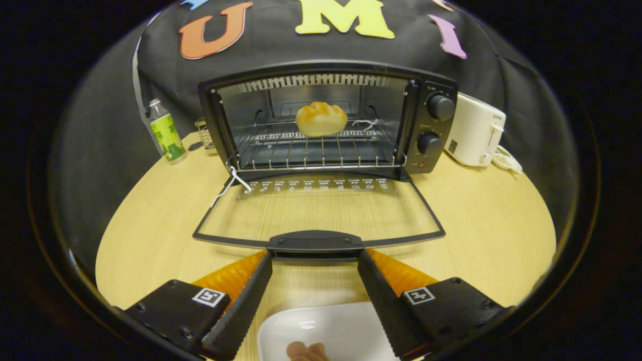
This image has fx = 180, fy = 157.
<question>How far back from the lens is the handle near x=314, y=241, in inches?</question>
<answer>5.6</answer>
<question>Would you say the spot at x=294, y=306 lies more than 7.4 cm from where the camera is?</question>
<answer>yes</answer>
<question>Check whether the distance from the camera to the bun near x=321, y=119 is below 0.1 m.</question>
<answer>no</answer>
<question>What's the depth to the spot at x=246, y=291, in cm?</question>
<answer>8.0</answer>
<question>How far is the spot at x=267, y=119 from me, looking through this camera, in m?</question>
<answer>0.360</answer>
